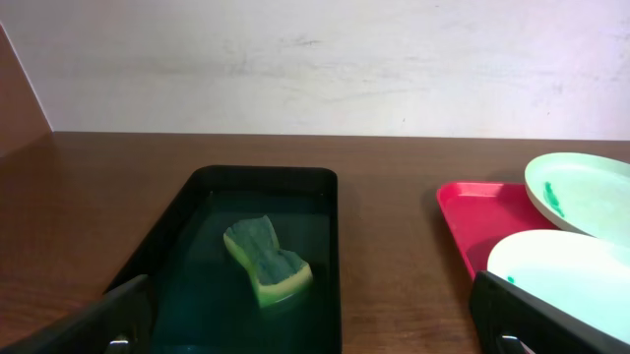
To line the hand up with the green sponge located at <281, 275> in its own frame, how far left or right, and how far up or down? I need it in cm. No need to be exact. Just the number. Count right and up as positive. (-3, -14)
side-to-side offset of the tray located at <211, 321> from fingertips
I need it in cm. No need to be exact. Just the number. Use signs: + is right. -9
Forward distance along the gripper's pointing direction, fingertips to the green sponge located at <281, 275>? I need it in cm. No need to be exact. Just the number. 16
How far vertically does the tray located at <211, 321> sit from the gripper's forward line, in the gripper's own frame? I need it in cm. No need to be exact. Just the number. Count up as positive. -16
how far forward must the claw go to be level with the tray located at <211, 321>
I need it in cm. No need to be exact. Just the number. 12
